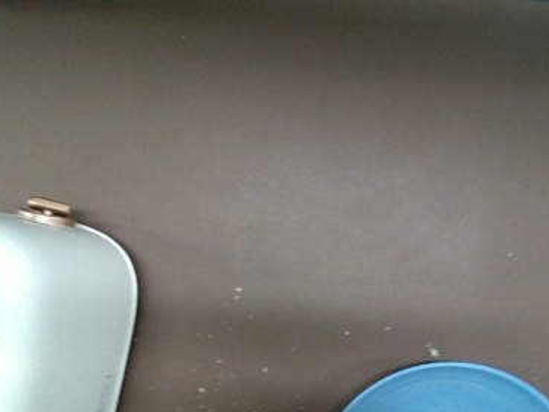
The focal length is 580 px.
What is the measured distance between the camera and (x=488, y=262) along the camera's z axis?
1.400 feet

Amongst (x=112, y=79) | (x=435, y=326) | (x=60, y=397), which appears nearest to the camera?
(x=60, y=397)

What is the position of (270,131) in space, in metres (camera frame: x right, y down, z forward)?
(-0.003, -0.056, 0.451)

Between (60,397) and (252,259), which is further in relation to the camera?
(252,259)

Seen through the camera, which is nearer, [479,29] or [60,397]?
[60,397]

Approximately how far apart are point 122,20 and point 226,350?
26.9 cm

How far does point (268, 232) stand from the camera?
0.444 m

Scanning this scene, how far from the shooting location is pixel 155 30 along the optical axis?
18.38 inches

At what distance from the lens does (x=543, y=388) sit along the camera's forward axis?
41.4cm

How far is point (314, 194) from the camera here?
44.3 cm

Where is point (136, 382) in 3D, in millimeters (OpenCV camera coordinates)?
(-108, 138, 441)

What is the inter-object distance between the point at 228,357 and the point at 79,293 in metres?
0.141

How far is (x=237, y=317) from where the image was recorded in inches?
17.30

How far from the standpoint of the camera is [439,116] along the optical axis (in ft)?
1.446

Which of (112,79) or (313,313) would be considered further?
(112,79)

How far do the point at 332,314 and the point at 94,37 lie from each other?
11.19 inches

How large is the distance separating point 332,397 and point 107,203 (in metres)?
0.230

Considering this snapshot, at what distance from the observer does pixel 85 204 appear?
45.8 cm

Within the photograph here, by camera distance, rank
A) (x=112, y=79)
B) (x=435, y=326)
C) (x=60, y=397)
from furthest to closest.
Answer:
(x=112, y=79)
(x=435, y=326)
(x=60, y=397)

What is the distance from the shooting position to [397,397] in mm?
412

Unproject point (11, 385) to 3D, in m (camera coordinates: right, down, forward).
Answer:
(-0.134, 0.091, 0.288)

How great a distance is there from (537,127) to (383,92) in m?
0.119

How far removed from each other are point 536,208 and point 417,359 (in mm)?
144
